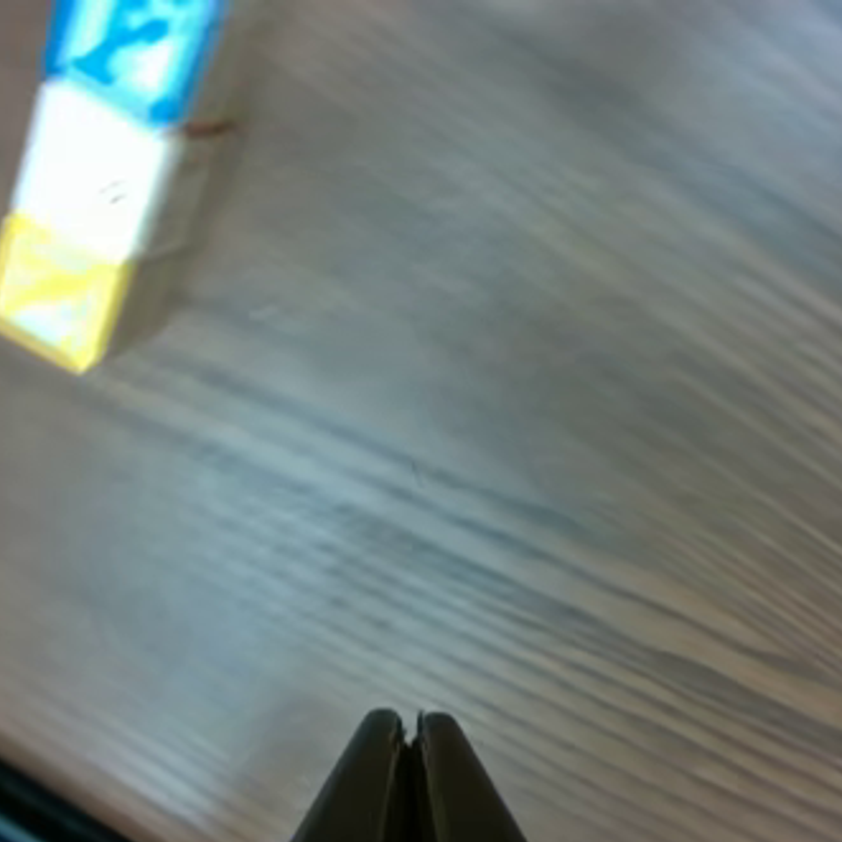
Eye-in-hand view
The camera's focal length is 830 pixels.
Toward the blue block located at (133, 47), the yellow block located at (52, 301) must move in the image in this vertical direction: up.
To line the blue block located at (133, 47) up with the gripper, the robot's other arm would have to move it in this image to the right.
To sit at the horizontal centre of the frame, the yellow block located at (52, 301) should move right.
